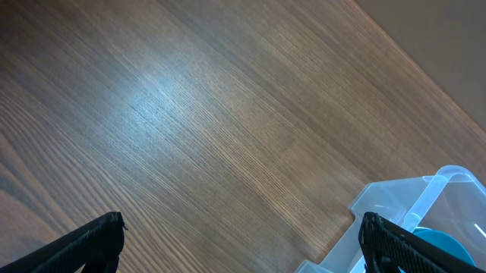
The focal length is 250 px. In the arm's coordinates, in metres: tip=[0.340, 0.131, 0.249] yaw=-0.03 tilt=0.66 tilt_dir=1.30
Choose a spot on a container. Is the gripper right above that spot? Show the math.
Container: at (433, 200)
Spot straight below the gripper: (208, 193)
Offset right in the picture ~ 0.226 m
Offset up in the picture ~ -0.002 m
Picture right, in the arm's axes = (cos(yaw), sin(yaw)) = (cos(-0.03), sin(-0.03)) = (1.000, -0.030)
Picture up, in the arm's axes = (-sin(yaw), cos(yaw)) = (0.030, 1.000)
Move = offset right * picture right + offset up * picture up = 0.226 * (1.000, -0.030) + (-0.002) * (0.030, 1.000) = (0.226, -0.009) m
Target = tip + move = (0.340, 0.131) + (0.226, -0.009) = (0.566, 0.122) m
Length of the move = sqrt(0.226**2 + (-0.009)**2) = 0.226 m
Lined up (within 0.02 m)? 0.226 >= 0.02, so no
